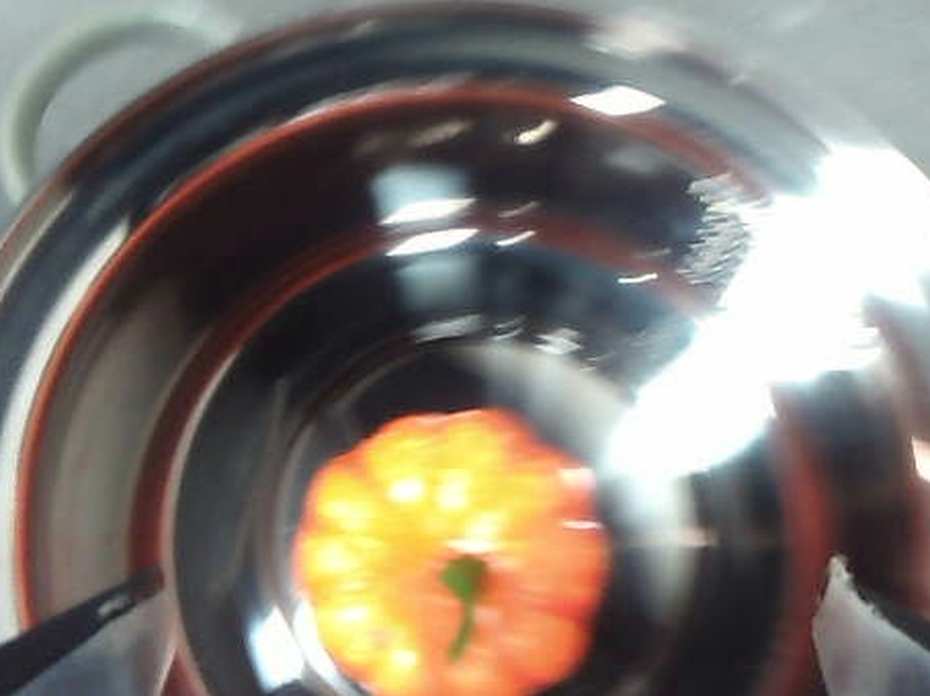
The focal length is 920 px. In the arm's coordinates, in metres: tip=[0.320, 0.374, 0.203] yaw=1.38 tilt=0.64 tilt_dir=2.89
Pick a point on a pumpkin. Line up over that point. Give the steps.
Pumpkin: at (451, 561)
Going straight down, the gripper lands at: (477, 621)
Gap right in the image ~ -0.006 m
Gap up in the image ~ 0.013 m
Image right, in the arm's axes = (cos(yaw), sin(yaw)) = (cos(1.38), sin(1.38)) = (0.190, 0.982)
Image up, in the arm's axes = (-sin(yaw), cos(yaw)) = (-0.982, 0.190)
Move = gap right * image right + gap up * image up = -0.006 * (0.190, 0.982) + 0.013 * (-0.982, 0.190) = (-0.014, -0.003) m
Goal = tip + move = (0.320, 0.374) + (-0.014, -0.003) = (0.306, 0.371) m
Distance to move = sqrt((-0.014)**2 + (-0.003)**2) = 0.014 m
Lined up before moving (within 0.02 m)? 0.014 < 0.02, so yes
